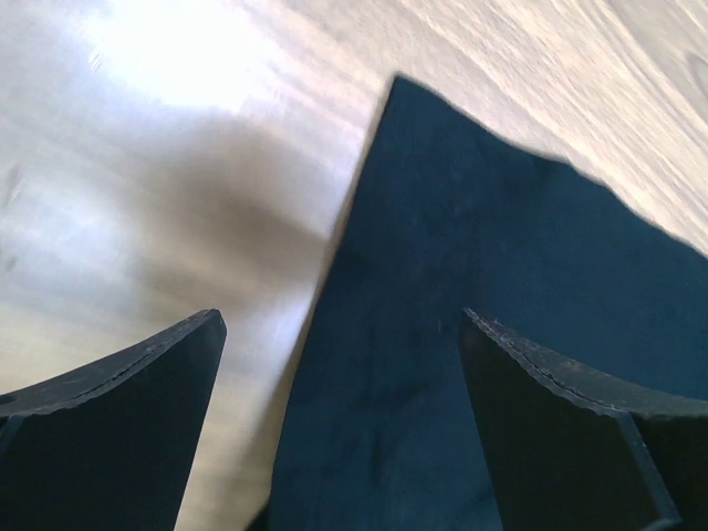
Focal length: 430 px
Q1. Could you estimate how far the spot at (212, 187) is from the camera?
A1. Roughly 0.158 m from the viewpoint.

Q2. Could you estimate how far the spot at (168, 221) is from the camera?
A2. Roughly 0.157 m from the viewpoint.

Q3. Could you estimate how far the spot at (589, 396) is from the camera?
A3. Roughly 0.075 m from the viewpoint.

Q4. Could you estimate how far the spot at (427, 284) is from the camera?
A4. Roughly 0.196 m from the viewpoint.

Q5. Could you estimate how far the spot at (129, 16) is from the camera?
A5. Roughly 0.137 m from the viewpoint.

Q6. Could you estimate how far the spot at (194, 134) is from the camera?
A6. Roughly 0.152 m from the viewpoint.

